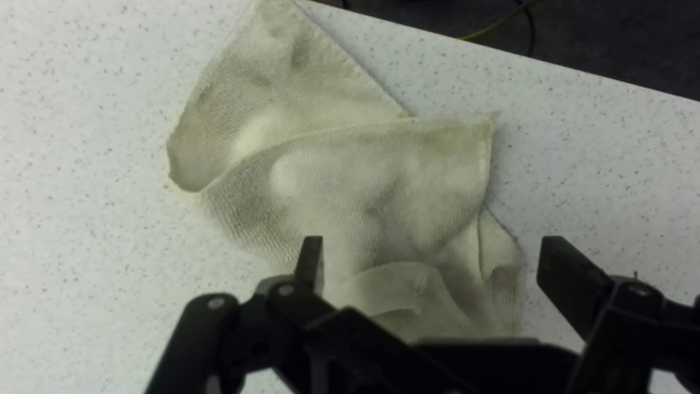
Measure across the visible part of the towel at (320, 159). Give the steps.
Real size ≈ 21.0 cm
Edge pixels: (194, 87), (520, 273)
Apparent size = √((520 − 194)² + (273 − 87)²) = 375 px
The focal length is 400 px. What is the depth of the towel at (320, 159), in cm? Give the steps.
Depth = focal length × real size / apparent size = 400 × 21.0 / 375 = 22.4 cm
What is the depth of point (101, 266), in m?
0.240
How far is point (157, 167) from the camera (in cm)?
22.7
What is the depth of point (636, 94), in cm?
22.0
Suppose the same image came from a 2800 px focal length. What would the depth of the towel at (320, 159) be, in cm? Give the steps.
Depth = focal length × real size / apparent size = 2800 × 21.0 / 375 = 156.8 cm
